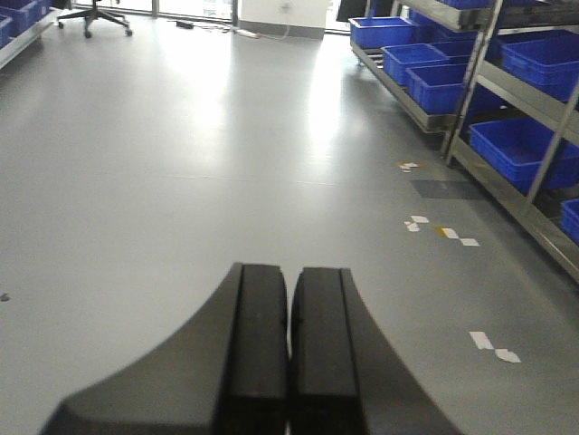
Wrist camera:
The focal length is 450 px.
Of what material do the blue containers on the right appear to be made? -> Plastic
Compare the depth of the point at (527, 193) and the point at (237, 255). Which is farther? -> Checking the point at (527, 193) against the point at (237, 255), the farther from the camera turns out to be the point at (527, 193).
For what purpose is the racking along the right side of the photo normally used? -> Storing items
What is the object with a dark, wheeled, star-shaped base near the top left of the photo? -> An office chair
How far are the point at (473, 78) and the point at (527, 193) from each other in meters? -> A string stretched from the point at (473, 78) to the point at (527, 193) would measure 0.63 m.
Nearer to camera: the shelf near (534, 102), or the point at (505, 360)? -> Comparing the shelf near (534, 102) with the point at (505, 360), the nearer to the camera is the point at (505, 360).
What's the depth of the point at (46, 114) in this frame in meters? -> Along the camera's viewing axis, the point at (46, 114) is 2.42 m out.
